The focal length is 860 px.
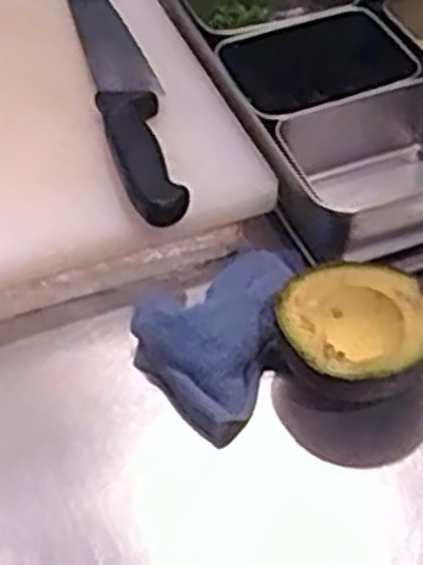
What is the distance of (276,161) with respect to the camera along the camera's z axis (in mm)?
572

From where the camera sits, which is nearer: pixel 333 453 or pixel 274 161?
pixel 333 453

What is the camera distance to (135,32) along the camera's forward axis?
678 millimetres

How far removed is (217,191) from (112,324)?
10.9cm

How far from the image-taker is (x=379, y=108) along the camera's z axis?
620mm

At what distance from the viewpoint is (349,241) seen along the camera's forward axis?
1.795ft

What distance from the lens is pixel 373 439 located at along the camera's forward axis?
0.479 m

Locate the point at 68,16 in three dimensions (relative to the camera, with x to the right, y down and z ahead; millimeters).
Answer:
(-113, -212, 711)

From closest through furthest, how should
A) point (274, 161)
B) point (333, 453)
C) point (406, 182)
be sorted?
point (333, 453) < point (274, 161) < point (406, 182)

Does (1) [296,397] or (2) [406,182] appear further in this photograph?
(2) [406,182]

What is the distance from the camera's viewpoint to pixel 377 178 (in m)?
0.638

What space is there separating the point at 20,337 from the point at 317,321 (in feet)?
0.628

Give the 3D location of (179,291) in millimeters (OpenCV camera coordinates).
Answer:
(-20, 6, 574)

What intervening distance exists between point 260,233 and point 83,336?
0.138 metres

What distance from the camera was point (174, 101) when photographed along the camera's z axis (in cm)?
61.3

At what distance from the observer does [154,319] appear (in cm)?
51.4

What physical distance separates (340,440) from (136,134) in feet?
0.794

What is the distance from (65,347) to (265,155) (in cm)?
18.4

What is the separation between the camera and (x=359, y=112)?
0.628 meters

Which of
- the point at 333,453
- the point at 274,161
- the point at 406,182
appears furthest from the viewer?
the point at 406,182

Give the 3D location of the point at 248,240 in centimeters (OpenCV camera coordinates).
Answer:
(2.6, -2.9, 58.8)

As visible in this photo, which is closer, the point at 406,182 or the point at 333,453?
the point at 333,453

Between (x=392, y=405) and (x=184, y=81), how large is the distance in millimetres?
293
